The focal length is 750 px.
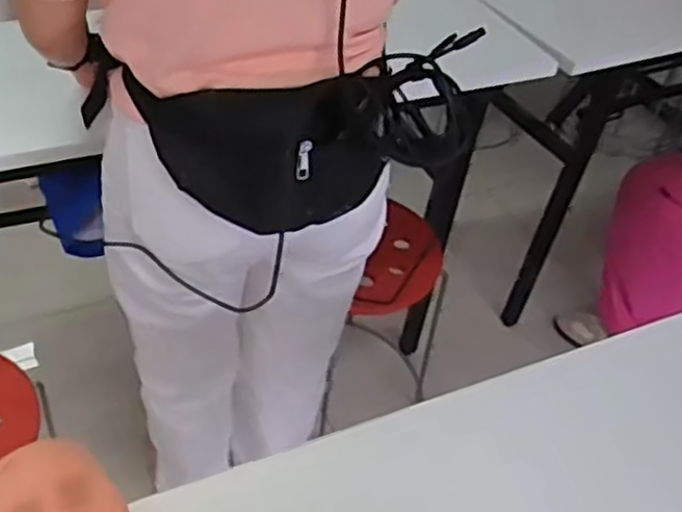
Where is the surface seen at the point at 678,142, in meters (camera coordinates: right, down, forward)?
(0.989, -0.348, 2.392)

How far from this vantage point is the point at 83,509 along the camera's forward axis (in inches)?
20.57

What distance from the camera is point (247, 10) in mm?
679

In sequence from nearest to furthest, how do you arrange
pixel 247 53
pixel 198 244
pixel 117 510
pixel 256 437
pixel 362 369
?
pixel 117 510 < pixel 247 53 < pixel 198 244 < pixel 256 437 < pixel 362 369

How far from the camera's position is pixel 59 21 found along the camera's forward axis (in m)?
0.712

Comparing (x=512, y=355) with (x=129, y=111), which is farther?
(x=512, y=355)

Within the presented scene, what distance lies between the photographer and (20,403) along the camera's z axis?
3.418 feet

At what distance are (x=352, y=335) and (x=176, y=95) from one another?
1128mm

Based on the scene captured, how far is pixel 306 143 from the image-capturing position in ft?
2.305

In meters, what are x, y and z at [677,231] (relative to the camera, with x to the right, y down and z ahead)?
(0.643, -0.053, 1.576)

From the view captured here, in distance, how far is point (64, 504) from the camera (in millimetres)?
520

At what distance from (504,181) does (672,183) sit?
59.3cm

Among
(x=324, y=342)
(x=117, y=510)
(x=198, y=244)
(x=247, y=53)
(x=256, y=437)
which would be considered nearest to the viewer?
(x=117, y=510)

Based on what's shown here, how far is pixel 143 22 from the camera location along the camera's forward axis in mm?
675

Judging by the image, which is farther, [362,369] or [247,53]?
[362,369]

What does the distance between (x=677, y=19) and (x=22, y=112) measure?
3.987 ft

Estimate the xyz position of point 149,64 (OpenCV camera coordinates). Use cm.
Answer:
(-18.6, -18.5, 69.1)

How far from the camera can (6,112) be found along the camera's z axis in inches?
42.02

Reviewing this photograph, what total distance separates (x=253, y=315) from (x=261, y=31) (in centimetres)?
50.5

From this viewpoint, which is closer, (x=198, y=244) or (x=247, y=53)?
(x=247, y=53)

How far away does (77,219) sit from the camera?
3.532ft

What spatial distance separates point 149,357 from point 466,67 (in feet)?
2.707

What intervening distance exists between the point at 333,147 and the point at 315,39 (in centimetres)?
10.8
